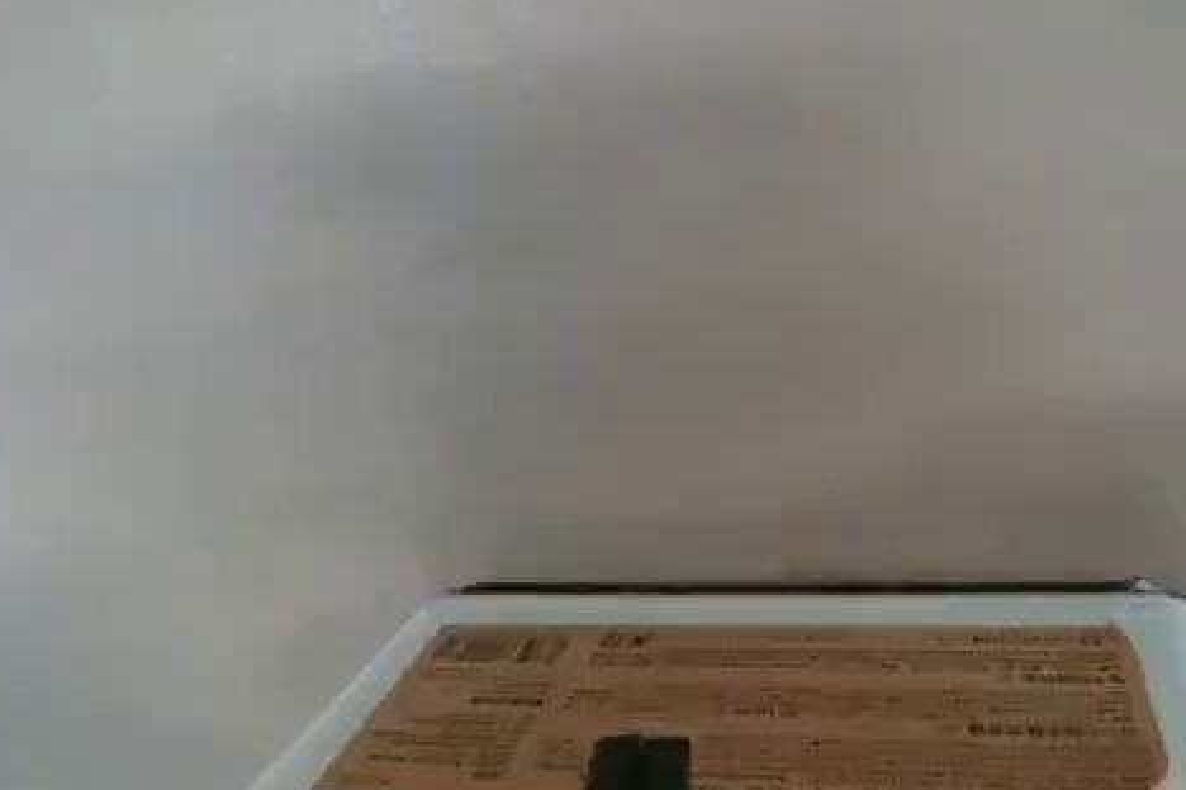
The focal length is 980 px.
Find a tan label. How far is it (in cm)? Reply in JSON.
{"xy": [928, 730], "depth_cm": 17.9}
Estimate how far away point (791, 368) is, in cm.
21.7
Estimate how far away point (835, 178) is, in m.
0.198
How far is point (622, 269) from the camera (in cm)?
21.6
